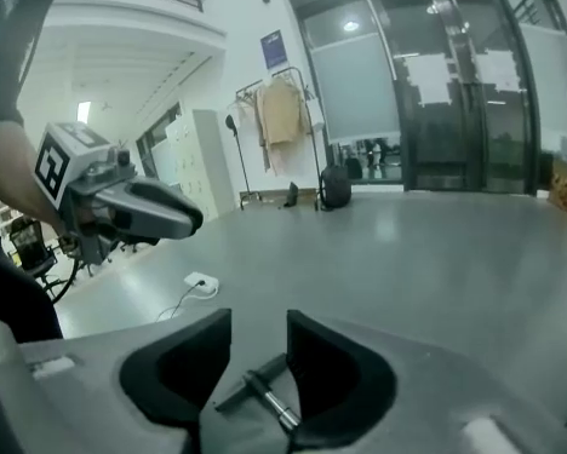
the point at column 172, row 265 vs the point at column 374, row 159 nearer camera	The point at column 172, row 265.
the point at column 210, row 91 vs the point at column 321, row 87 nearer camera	The point at column 321, row 87.
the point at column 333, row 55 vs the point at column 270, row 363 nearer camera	The point at column 270, row 363.
